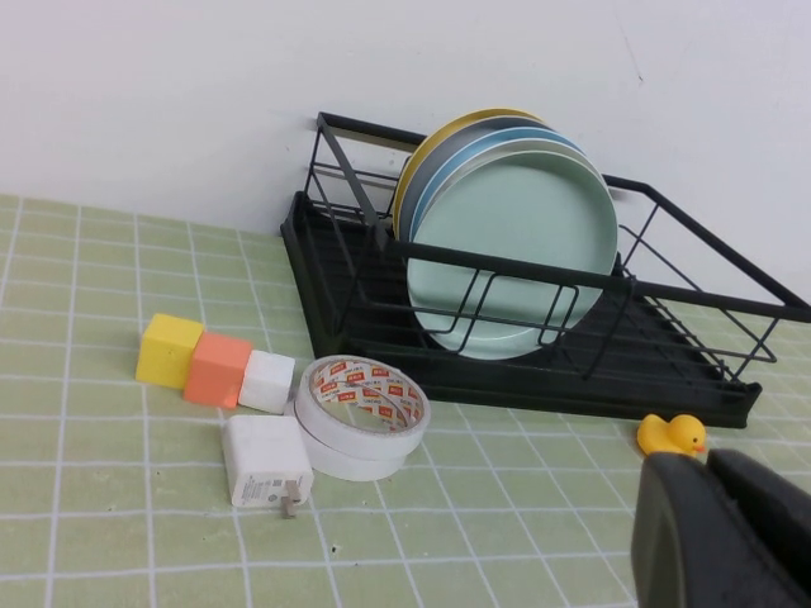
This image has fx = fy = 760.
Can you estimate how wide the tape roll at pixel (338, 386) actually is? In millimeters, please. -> 90 mm
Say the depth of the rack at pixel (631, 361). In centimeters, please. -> 74.7 cm
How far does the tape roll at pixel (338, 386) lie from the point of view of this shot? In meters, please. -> 0.568 m
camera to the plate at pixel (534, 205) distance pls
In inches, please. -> 26.6 in
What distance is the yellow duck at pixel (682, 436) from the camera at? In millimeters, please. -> 618 mm
